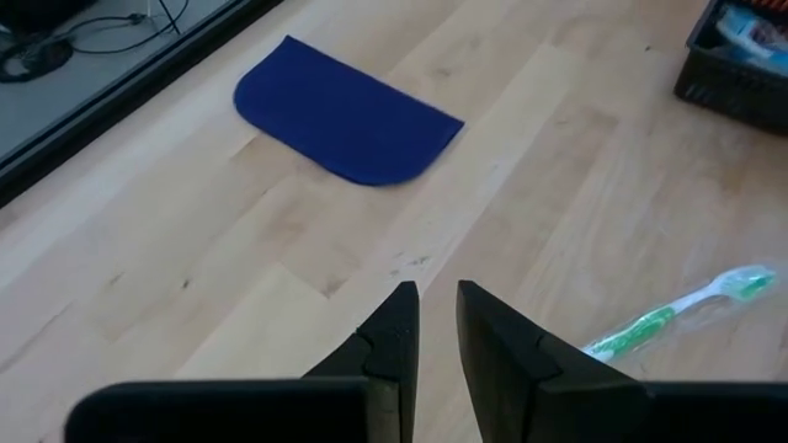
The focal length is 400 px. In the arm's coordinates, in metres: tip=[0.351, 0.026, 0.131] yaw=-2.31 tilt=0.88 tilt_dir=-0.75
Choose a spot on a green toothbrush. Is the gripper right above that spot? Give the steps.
Green toothbrush: pixel (743, 283)
Going straight down, the gripper lands at: (413, 379)
Gap right in the picture ≈ 0.208 m
Gap up in the picture ≈ 0.054 m
Picture right, in the arm's axes = (cos(yaw), sin(yaw)) = (cos(-2.31), sin(-2.31)) = (-0.674, -0.739)
Picture up, in the arm's axes = (-sin(yaw), cos(yaw)) = (0.739, -0.674)
Move = gap right × picture right + gap up × picture up = 0.208 × (-0.674, -0.739) + 0.054 × (0.739, -0.674) = (-0.100, -0.190) m
Goal = tip + move = (0.351, 0.026) + (-0.100, -0.190) = (0.251, -0.164) m
Distance to move = √((-0.100)² + (-0.190)²) = 0.215 m
Lined up (within 0.02 m)? 0.215 ≥ 0.02, so no
